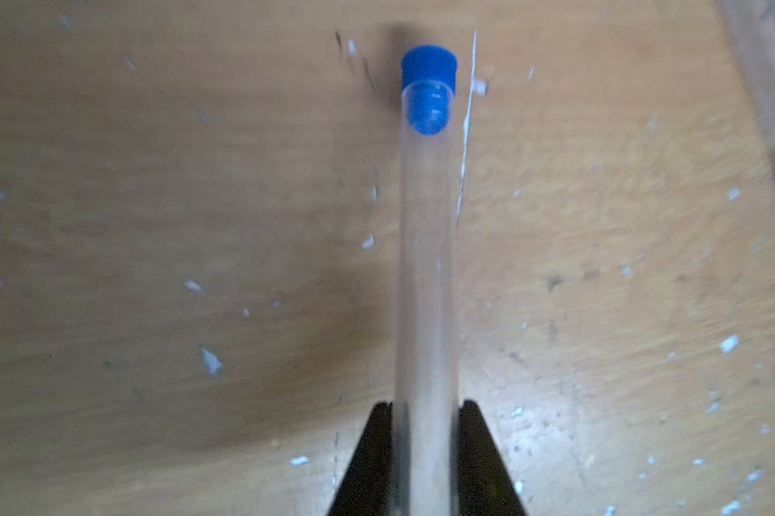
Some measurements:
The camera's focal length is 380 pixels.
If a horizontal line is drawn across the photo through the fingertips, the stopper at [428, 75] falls above it.
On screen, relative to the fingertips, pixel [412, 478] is lower.
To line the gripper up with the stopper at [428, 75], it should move 0.3 cm right and 7.0 cm up.
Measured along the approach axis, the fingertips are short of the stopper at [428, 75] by 4.7 cm.
